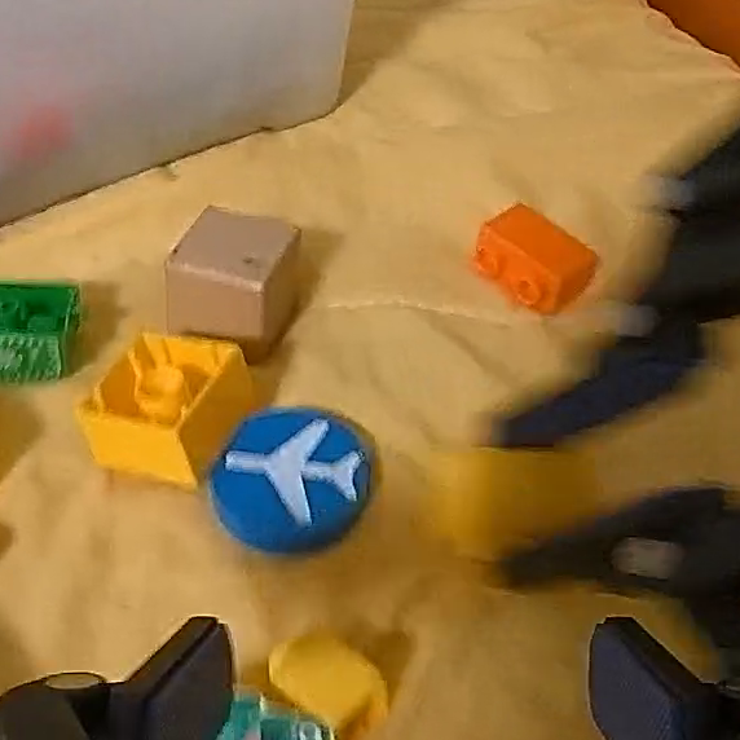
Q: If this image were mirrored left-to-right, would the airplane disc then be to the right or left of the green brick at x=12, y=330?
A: left
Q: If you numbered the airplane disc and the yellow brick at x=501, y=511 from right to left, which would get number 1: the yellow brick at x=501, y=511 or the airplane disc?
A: the yellow brick
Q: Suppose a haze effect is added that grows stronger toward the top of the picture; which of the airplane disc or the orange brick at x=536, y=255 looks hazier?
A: the orange brick
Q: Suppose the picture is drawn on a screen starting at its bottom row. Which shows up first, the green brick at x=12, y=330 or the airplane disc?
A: the airplane disc
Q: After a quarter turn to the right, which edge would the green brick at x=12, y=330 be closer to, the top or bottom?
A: top
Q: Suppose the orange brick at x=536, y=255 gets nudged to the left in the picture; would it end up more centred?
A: yes
